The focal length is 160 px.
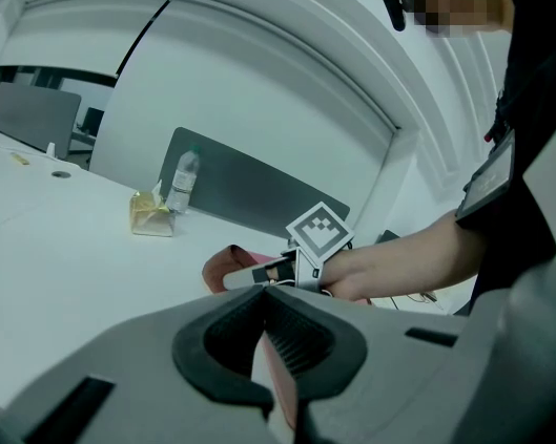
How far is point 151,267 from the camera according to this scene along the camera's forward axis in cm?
22.1

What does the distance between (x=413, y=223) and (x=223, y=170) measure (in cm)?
170.6

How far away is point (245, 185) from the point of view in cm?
53.3

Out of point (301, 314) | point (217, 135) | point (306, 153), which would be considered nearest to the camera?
point (301, 314)

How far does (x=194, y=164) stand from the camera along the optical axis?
39.2 cm

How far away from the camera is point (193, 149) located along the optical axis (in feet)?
1.240

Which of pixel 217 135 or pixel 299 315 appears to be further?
pixel 217 135

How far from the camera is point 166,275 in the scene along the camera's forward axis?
22.6cm

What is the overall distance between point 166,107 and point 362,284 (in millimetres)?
927

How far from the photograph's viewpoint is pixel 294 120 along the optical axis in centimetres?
76.1

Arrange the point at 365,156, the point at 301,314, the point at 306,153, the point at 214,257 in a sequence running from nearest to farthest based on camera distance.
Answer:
the point at 301,314 < the point at 214,257 < the point at 306,153 < the point at 365,156

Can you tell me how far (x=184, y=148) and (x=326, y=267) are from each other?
0.497m

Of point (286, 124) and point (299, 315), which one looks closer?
point (299, 315)

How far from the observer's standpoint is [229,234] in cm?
48.1

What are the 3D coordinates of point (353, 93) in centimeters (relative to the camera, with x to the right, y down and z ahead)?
(52.1, -84.0, 81.7)

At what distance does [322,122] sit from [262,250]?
31.91 inches

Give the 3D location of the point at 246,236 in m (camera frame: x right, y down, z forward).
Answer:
(-0.107, 0.051, 0.532)

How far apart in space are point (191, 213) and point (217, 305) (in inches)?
19.04

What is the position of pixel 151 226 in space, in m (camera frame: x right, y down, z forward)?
(-0.267, 0.013, 0.278)

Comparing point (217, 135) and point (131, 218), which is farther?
point (217, 135)

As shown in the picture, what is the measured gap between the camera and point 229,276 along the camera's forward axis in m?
0.213

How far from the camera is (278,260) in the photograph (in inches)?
7.87

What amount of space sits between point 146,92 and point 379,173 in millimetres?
1586
